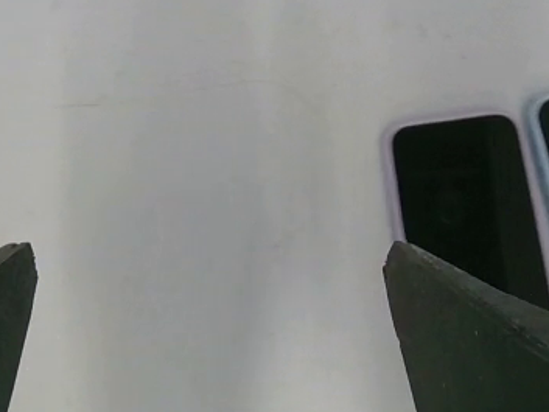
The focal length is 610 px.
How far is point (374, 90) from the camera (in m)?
0.367
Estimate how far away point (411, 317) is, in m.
0.132
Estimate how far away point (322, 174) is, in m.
0.363
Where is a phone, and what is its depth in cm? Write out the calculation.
Pixel: (458, 179)
Endpoints: (395, 231), (533, 207)
Size in pixels = sqrt((533 - 395)^2 + (231 - 207)^2) = 140 px
Real size: about 7.4 cm
Depth = focal length * real size / size in pixels = 610 * 7.4 / 140 = 32.2 cm
